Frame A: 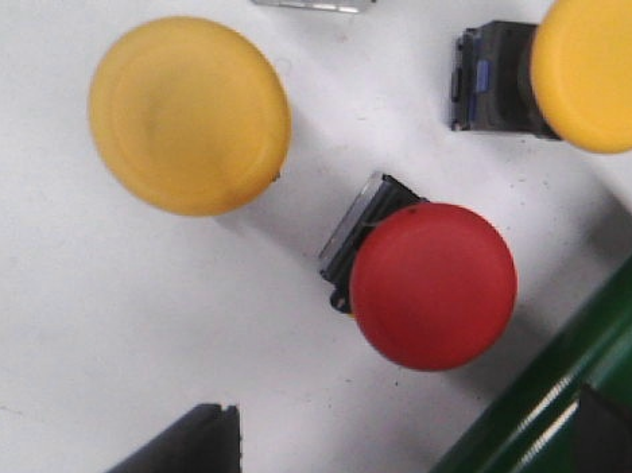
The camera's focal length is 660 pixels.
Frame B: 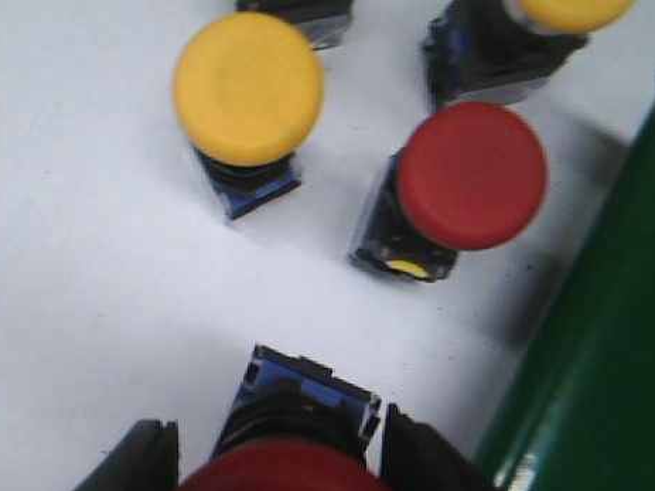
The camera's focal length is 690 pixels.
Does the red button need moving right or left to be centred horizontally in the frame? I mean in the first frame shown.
left
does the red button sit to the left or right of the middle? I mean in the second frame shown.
right
